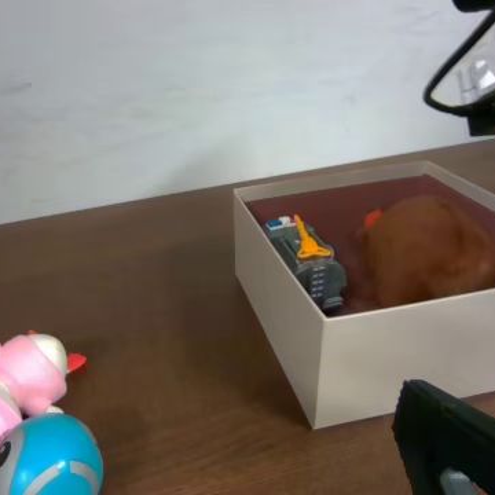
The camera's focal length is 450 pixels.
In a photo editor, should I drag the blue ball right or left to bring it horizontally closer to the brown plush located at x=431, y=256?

right

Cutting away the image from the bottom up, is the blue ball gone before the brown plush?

yes

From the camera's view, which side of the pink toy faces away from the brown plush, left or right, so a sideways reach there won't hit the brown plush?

left

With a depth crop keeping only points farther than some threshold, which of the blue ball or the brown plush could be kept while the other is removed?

the brown plush

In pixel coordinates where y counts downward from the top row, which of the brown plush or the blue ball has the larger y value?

the blue ball

